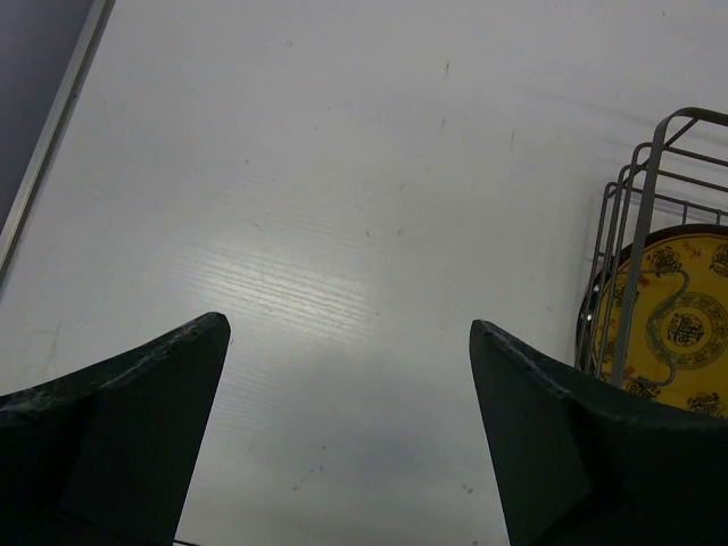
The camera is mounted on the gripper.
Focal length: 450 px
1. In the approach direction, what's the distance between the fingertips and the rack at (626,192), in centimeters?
Approx. 21.9 cm.
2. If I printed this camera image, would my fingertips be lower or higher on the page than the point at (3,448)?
Higher.
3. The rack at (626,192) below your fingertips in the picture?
No.
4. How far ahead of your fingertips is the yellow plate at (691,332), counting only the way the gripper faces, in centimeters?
Approx. 8.4 cm.
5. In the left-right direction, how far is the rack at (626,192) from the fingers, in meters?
Right by 0.231 m.
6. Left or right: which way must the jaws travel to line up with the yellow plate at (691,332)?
Right.
